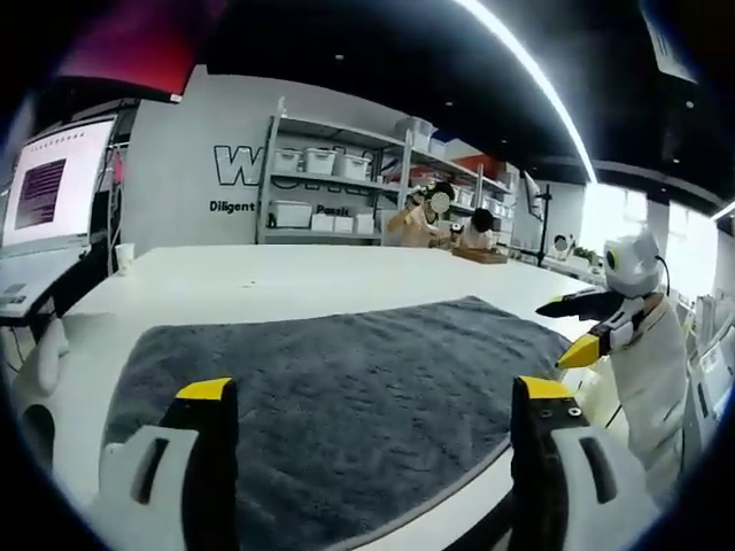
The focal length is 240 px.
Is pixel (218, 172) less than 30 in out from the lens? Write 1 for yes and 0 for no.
0
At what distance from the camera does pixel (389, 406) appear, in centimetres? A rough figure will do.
22 cm.
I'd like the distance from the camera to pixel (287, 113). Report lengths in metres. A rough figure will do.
2.31 m.
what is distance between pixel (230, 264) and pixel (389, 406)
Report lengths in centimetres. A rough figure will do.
66 cm.
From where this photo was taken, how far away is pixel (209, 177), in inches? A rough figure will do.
82 in.
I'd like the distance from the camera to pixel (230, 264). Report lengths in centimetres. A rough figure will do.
67 cm.
